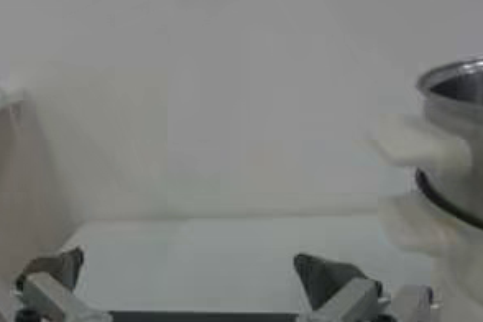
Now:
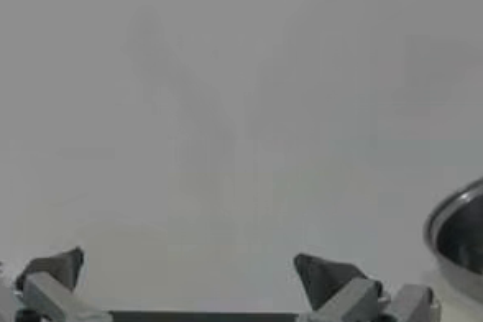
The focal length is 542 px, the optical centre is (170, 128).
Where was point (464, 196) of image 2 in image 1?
[467, 66]
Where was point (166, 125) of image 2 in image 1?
out of view
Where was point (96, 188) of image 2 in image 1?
[102, 20]
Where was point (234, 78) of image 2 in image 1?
out of view
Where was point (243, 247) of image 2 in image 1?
[235, 104]
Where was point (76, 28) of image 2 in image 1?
out of view
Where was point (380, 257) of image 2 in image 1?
[364, 138]
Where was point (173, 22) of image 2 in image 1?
out of view
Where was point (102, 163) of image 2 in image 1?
out of view
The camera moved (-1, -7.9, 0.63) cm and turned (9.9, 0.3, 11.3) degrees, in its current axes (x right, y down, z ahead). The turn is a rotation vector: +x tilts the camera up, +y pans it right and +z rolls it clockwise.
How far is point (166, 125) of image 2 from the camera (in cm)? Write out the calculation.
Match in image 1: out of view, so can't triangulate
Estimated depth ≈ 71.2 cm
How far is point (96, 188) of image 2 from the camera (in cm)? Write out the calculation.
Match in image 1: (102, 20)
Lens distortion: small
Without the rotation = (102, 20) rotated by (-9.9, -0.3, -11.3) degrees = (90, 130)
Disparity in y = 130 - 188 = -58 px
Pixels from centre = 130 - 128 = 2 px
Depth = (focal length × move down - pixels from centre × move ahead) / disparity = (542 × (-7.9) - 2 × 0.63) / (-58) = (-4281.8 - 1.26) / (-58) = -4283.06 / (-58) = 73.8 cm
